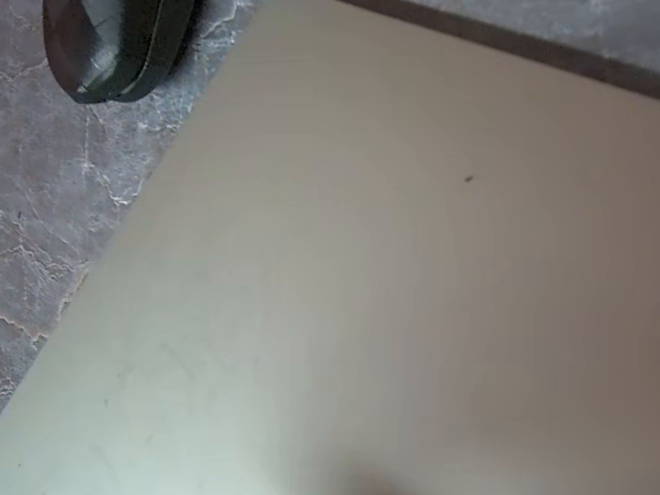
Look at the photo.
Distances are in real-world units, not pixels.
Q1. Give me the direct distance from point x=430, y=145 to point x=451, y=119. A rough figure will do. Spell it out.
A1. nine millimetres

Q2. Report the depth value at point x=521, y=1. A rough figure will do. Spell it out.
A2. one hundred fifty-four millimetres

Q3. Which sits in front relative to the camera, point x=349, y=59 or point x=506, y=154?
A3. point x=506, y=154

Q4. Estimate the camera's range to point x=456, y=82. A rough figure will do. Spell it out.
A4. one hundred fifty-two millimetres

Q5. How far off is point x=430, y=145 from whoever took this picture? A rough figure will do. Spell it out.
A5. one hundred forty-nine millimetres

